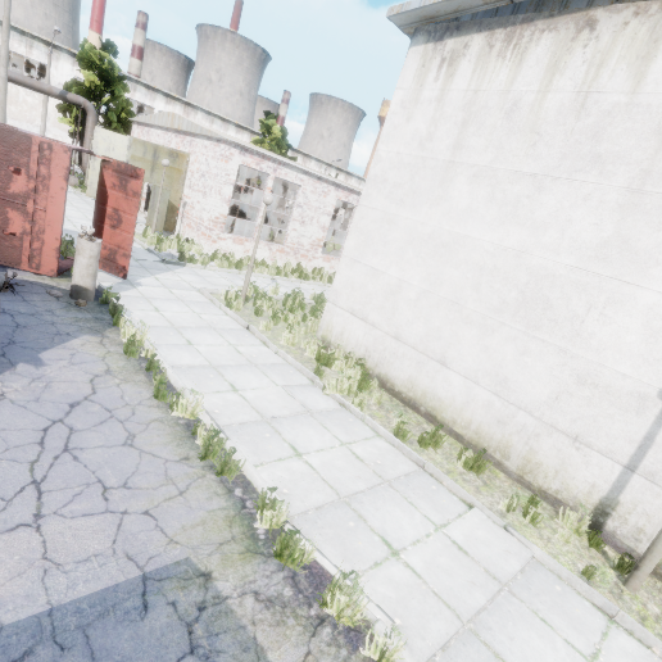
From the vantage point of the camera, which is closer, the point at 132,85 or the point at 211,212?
the point at 211,212

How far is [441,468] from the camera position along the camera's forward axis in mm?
7315

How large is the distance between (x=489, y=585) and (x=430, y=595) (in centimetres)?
94

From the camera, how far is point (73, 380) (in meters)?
6.26

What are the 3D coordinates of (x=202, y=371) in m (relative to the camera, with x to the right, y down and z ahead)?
(-2.52, 0.79, 7.90)

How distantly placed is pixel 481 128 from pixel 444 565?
25.9 feet

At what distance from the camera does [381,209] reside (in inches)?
400

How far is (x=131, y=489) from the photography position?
4619mm

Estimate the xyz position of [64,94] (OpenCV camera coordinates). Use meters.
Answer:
(-15.99, -14.18, 24.45)

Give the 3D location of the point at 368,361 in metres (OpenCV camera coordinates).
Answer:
(0.94, 0.76, 10.31)

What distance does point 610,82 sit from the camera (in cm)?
693

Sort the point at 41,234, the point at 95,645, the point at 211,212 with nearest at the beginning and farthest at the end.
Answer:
the point at 95,645 → the point at 41,234 → the point at 211,212

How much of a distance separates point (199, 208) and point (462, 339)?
597 inches

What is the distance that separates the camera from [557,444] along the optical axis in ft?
23.9

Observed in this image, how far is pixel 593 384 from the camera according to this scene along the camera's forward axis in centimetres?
693

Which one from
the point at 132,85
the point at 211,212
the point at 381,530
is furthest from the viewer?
the point at 132,85

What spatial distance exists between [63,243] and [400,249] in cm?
1054

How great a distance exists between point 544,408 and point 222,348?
6.64 metres

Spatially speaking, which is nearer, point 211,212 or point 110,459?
point 110,459

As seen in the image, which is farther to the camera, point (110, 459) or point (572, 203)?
point (572, 203)

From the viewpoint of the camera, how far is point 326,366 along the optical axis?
10.2m

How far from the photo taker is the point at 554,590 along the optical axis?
530cm

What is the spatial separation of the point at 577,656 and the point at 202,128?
21.0 metres
